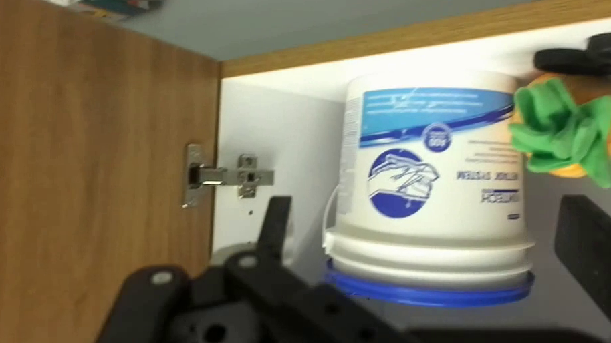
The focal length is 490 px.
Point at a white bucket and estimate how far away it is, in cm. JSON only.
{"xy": [442, 184], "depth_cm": 38.9}
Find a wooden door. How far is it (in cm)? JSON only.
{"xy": [44, 177], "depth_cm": 31.9}
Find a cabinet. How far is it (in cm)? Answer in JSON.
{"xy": [466, 31], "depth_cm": 31.9}
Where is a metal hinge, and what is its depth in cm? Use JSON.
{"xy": [249, 175], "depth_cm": 49.2}
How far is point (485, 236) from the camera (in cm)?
39.0
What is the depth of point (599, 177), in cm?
32.8
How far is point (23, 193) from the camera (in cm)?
30.8
